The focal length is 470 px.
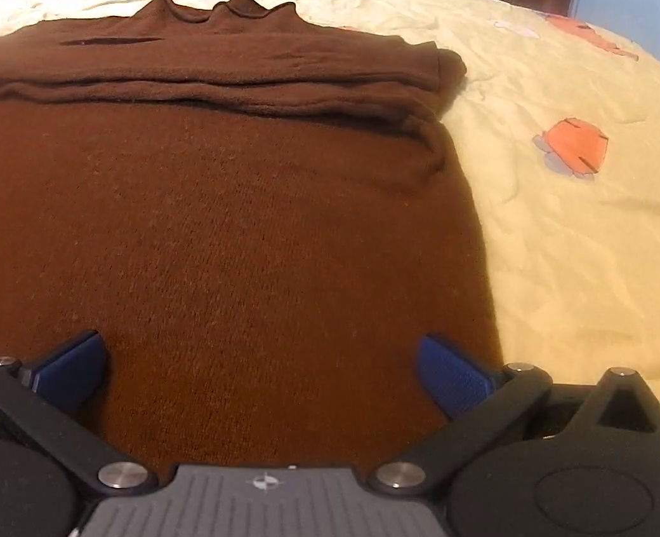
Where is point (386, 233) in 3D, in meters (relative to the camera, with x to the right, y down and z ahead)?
(0.023, -0.014, 0.191)

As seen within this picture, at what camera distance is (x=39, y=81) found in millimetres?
258

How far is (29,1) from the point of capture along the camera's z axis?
17.98 inches

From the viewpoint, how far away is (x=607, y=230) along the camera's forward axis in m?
0.215

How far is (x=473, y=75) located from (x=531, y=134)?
0.093 m

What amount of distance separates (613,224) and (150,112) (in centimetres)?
26.8

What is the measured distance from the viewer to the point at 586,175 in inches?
9.89

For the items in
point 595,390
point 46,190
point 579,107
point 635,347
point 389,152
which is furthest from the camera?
point 579,107

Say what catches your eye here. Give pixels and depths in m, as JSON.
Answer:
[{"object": "bed", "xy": [619, 214], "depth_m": 0.227}]

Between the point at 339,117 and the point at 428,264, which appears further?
the point at 339,117

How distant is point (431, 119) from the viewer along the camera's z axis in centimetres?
25.3

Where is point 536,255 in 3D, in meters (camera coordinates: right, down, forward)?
(0.092, -0.004, 0.195)

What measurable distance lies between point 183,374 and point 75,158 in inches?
5.62

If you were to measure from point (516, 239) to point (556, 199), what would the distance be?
5.1 cm

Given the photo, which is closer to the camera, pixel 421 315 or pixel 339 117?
pixel 421 315

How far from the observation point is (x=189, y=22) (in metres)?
0.387

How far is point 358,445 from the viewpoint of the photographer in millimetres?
126

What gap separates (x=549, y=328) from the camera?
166 mm
